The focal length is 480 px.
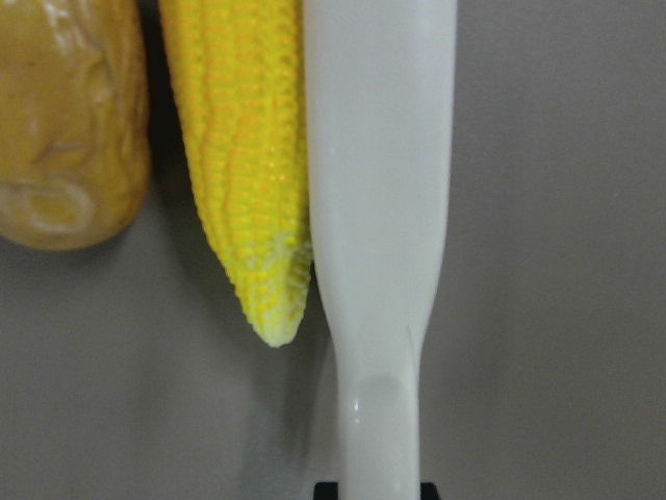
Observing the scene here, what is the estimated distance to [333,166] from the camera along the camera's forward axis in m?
0.126

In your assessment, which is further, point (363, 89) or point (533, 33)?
point (533, 33)

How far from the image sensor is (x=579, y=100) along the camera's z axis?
19.0 centimetres

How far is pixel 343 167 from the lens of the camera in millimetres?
125

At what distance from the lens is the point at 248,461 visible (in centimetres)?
19.2

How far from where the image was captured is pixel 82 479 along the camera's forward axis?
0.182 metres

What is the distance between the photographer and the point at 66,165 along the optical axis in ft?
0.432

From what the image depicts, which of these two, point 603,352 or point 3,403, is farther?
point 603,352

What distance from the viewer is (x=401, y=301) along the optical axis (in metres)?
0.130

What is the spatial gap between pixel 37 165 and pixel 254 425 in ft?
0.395

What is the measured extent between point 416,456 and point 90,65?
0.138 m

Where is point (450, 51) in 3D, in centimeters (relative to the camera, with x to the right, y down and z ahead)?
(3.0, -5.2, 12.7)

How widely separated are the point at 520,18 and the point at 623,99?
0.181 ft

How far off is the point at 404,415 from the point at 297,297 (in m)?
0.050

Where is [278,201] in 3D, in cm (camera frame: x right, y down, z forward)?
(-1.6, -1.4, 14.1)

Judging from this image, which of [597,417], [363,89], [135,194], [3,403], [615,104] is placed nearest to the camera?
[363,89]

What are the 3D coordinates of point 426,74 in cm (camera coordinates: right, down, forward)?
(2.3, -4.4, 12.2)

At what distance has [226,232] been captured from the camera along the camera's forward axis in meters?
0.145

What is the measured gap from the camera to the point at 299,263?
0.152 m

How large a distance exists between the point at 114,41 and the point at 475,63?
123 millimetres

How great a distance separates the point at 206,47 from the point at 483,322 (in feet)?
0.478

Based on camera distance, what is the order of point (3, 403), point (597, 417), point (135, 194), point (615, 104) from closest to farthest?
point (135, 194)
point (3, 403)
point (615, 104)
point (597, 417)

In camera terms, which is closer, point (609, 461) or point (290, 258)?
point (290, 258)
